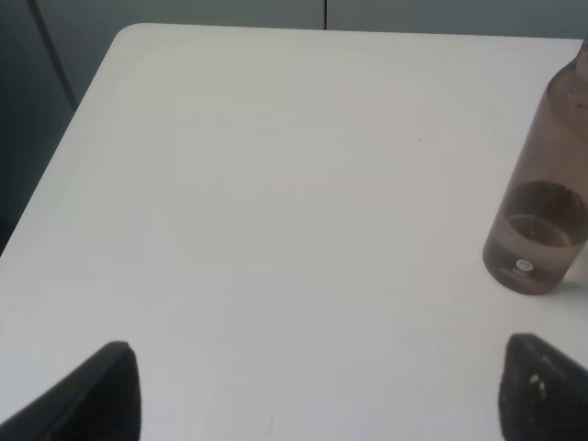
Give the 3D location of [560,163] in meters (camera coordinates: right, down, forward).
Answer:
(0.152, -0.030, 0.319)

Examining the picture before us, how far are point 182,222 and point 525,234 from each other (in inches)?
10.05

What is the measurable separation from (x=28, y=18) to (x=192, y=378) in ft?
2.291

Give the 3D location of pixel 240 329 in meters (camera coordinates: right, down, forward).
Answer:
(-0.037, 0.078, 0.389)

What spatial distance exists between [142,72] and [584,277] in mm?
447

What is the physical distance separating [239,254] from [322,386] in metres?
0.122

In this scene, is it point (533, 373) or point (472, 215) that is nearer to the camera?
point (533, 373)

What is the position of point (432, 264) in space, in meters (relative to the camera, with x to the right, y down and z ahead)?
(0.106, 0.036, 0.425)

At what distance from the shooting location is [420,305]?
15.81 inches

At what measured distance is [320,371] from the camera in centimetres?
36.9

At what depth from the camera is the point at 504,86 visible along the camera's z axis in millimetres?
563

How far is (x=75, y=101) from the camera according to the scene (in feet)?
3.127

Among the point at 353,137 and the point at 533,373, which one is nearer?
the point at 533,373

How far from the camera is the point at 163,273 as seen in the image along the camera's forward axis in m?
0.420

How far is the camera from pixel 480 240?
1.443ft

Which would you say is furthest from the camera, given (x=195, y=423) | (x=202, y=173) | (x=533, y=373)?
(x=202, y=173)

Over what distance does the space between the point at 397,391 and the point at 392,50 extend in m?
0.379

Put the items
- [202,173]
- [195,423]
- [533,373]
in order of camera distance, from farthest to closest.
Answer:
[202,173], [195,423], [533,373]

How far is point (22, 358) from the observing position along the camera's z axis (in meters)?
0.376

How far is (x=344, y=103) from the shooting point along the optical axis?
1.797 ft

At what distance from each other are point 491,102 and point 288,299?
297 millimetres

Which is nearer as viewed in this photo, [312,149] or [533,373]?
[533,373]

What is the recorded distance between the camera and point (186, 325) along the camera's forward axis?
1.282 ft
